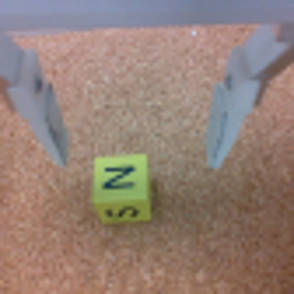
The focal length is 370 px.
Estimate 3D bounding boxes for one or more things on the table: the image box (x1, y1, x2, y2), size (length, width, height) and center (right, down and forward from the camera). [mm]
1. yellow letter cube: [94, 154, 150, 224]; [36, 33, 36]; [-15, 30, 247] mm

